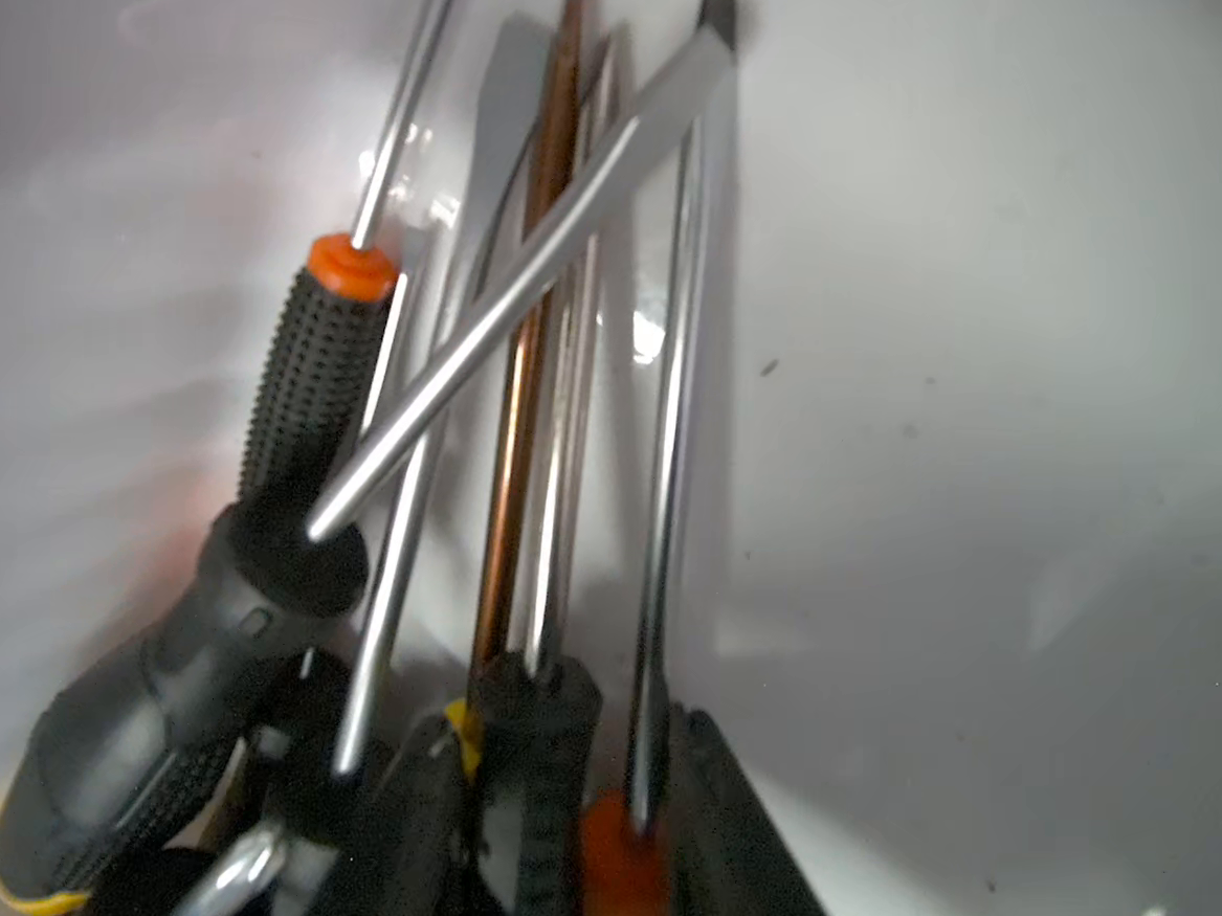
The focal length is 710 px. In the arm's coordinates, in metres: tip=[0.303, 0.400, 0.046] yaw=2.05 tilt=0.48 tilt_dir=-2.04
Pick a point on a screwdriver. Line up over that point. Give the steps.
Screwdriver: pixel (130, 739)
Where the gripper would land: (559, 763)
Gap right in the image ≈ -0.058 m
Gap up in the image ≈ 0.001 m
Image right, in the arm's axes = (cos(yaw), sin(yaw)) = (cos(2.05), sin(2.05)) = (-0.461, 0.887)
Image up, in the arm's axes = (-sin(yaw), cos(yaw)) = (-0.887, -0.461)
Move = gap right × image right + gap up × image up = -0.058 × (-0.461, 0.887) + 0.001 × (-0.887, -0.461) = (0.026, -0.052) m
Target = tip + move = (0.303, 0.400) + (0.026, -0.052) = (0.329, 0.348) m
Length of the move = √(0.026² + (-0.052)²) = 0.058 m
Lined up already (within 0.02 m)? 0.058 ≥ 0.02, so no
